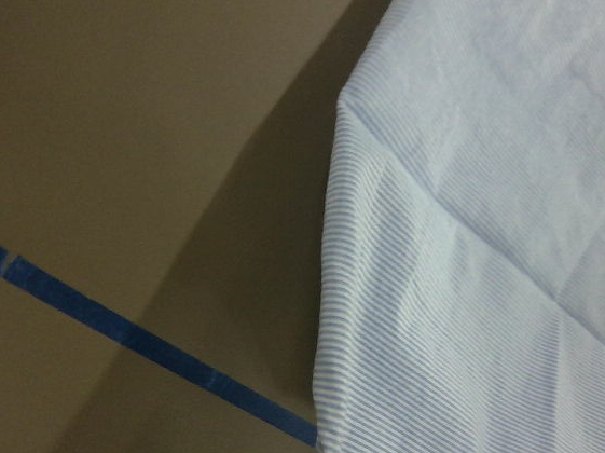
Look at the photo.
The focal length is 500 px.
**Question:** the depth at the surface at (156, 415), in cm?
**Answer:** 21.3cm

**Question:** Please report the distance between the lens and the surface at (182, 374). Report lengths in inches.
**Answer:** 8.5in

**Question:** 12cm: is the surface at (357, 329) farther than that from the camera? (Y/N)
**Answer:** Y

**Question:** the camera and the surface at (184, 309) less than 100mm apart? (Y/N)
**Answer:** N

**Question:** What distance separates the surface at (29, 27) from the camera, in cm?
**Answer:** 18.6cm

